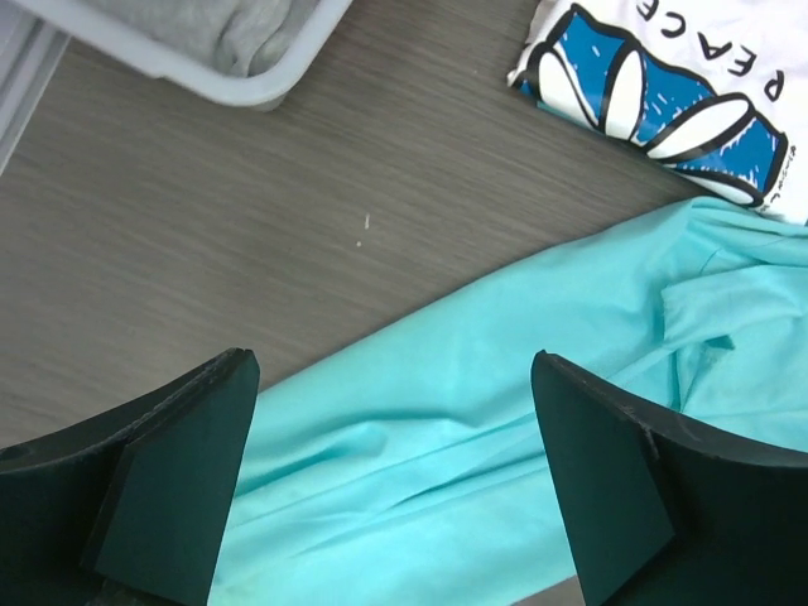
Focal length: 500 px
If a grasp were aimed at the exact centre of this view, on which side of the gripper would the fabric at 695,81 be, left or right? right
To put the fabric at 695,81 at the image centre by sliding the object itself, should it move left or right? left
